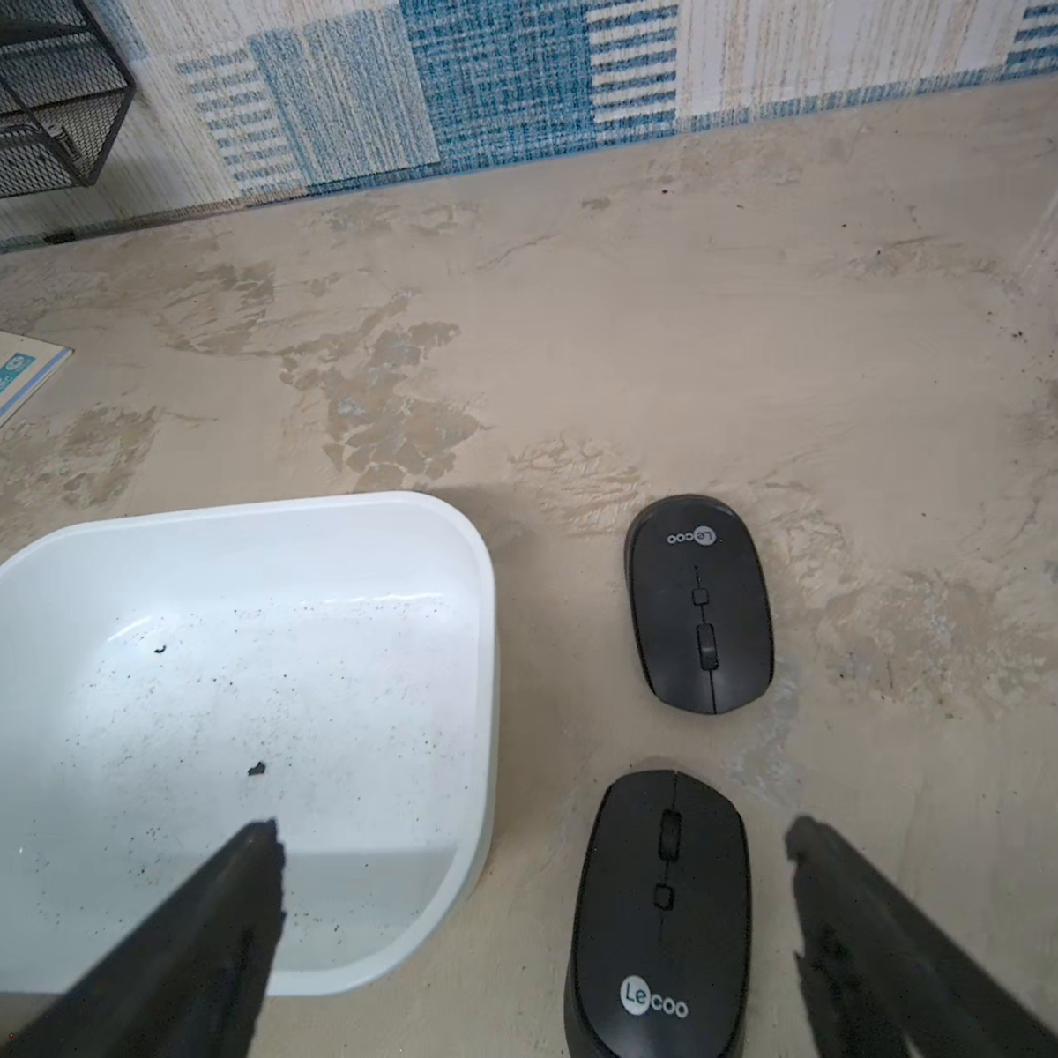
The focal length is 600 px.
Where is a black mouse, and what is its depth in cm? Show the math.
Position in the image: (661, 914)
Edges: (576, 911), (751, 921)
Size in pixels = sqrt((751 - 576)^2 + (921 - 911)^2) = 175 px
True size: about 5.9 cm
Distance = focal length * true size / size in pixels = 600 * 5.9 / 175 = 20.2 cm
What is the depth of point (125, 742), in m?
0.294
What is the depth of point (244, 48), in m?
0.490
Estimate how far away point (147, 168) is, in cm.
56.5
